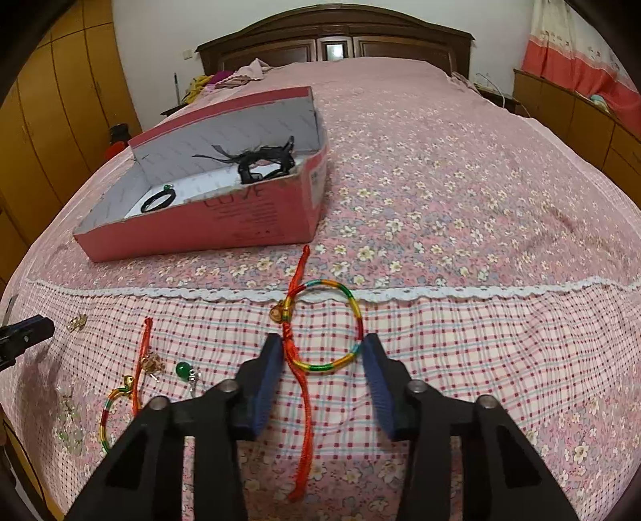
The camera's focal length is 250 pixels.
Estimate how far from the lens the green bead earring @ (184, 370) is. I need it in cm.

11.5 centimetres.

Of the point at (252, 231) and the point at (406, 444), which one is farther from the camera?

The point at (252, 231).

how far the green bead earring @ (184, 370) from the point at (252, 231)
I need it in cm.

9.8 centimetres.

